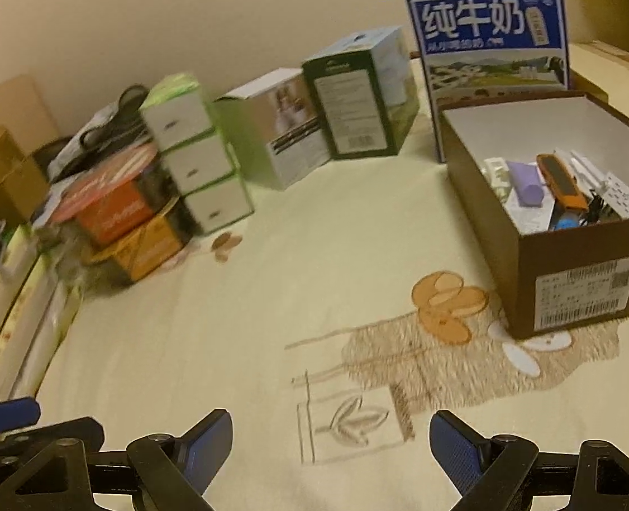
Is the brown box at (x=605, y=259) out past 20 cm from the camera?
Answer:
Yep.
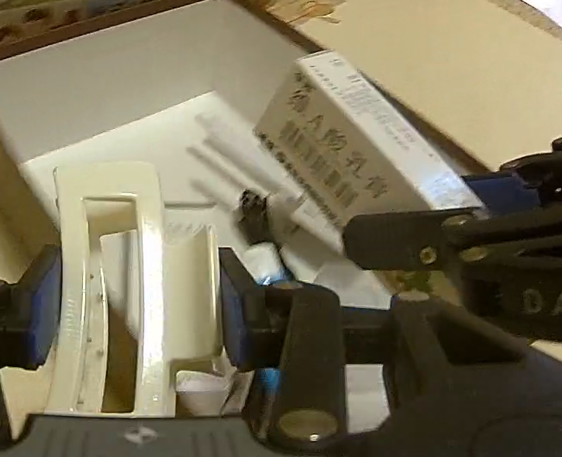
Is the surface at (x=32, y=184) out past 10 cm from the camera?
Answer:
Yep.
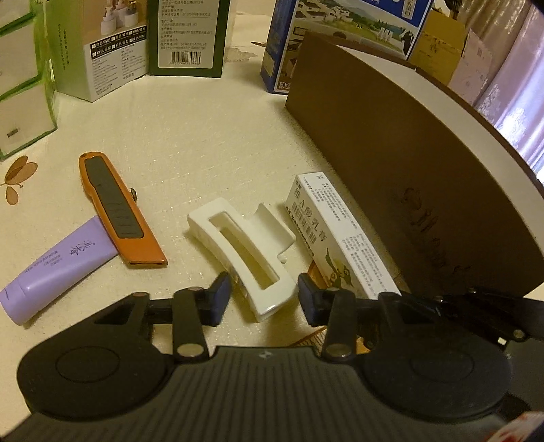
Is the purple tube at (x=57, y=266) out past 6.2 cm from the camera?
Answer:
Yep.
